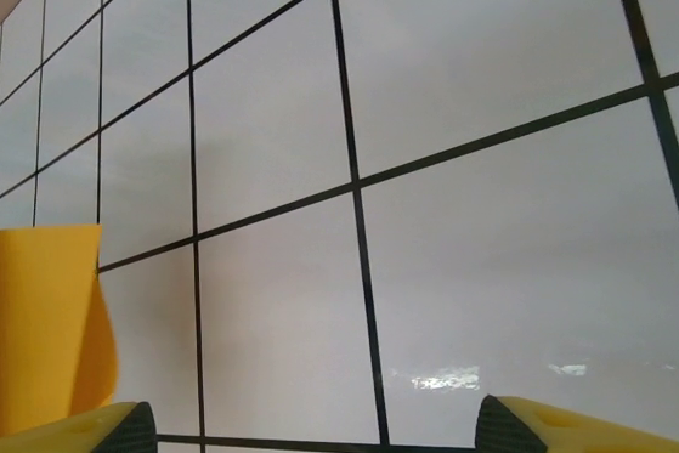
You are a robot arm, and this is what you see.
### By how much, and which way, is the paper near column 15, row 329 off to the side of the gripper (mm)? Tell me briefly.
Just about 109 millimetres left.

### Work out how far the paper near column 15, row 329 is from the camera's viewpoint. In mm, please. Answer in a sentence.
I'd say 174 millimetres.

